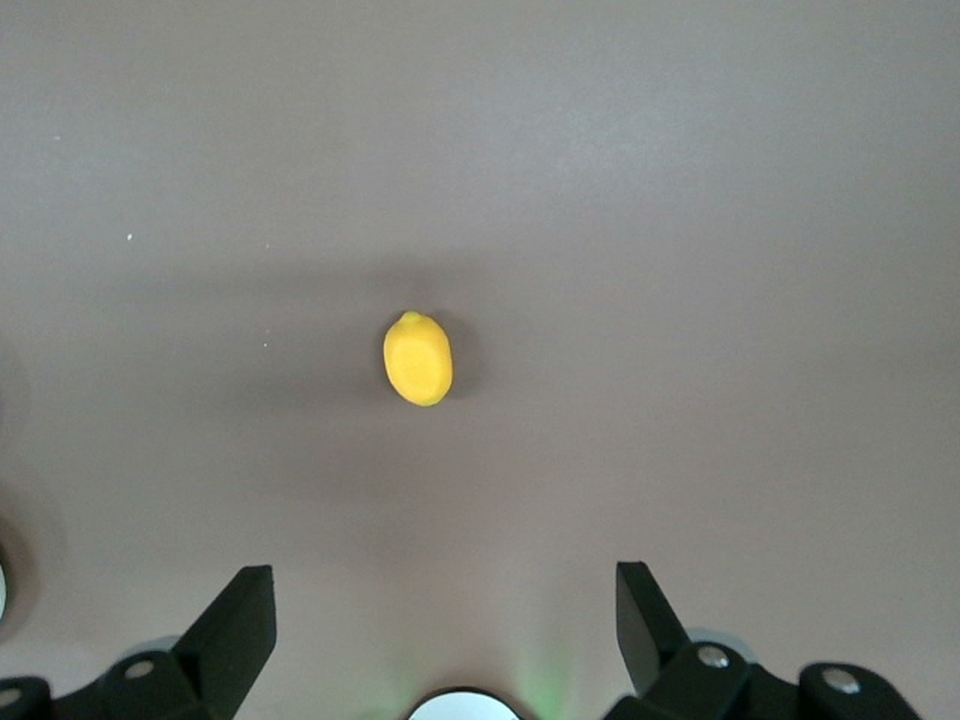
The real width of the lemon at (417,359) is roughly 0.062 metres.
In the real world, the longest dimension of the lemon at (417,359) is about 0.091 metres.
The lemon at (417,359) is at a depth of 0.523 metres.
